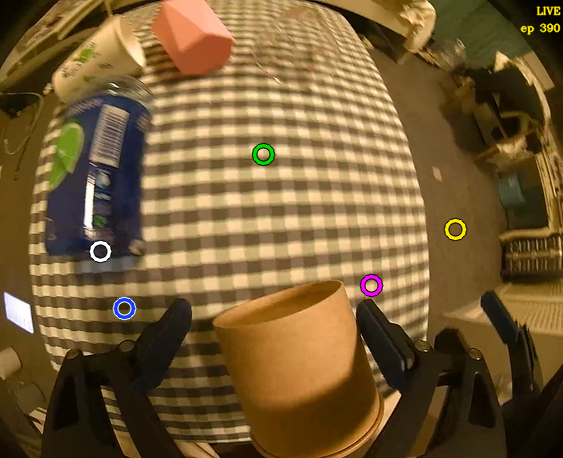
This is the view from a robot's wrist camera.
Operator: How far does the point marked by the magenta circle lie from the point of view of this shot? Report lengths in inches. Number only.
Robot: 6.5
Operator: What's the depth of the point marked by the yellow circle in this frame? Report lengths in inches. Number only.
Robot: 35.0
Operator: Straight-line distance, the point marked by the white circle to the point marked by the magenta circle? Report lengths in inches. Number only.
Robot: 7.4
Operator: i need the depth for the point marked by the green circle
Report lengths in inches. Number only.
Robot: 6.1
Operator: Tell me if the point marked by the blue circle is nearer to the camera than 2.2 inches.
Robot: no
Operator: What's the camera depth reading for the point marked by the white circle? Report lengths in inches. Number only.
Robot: 3.1
